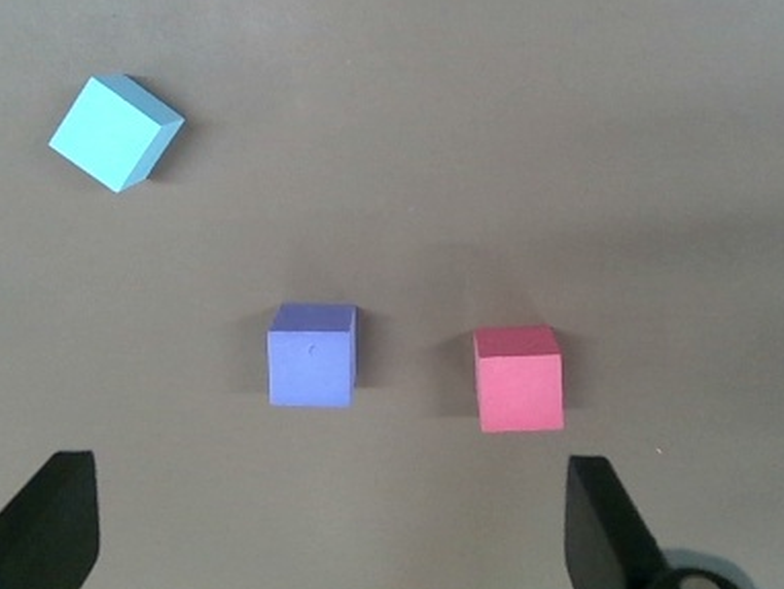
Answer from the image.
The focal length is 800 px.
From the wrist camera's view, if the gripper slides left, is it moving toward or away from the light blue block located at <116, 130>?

toward

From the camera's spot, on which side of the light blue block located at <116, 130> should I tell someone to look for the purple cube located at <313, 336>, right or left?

right

